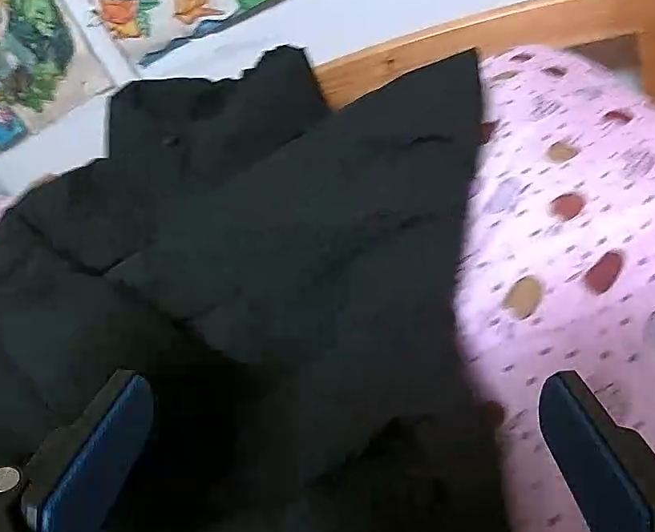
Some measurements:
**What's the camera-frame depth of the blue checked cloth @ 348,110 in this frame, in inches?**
I can't answer that: there isn't a blue checked cloth in the photo.

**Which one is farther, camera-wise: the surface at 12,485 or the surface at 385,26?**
The surface at 385,26.

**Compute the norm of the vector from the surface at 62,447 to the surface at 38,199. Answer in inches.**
Roughly 17.7 inches.

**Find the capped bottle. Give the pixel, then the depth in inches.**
The camera can't see the capped bottle from here.

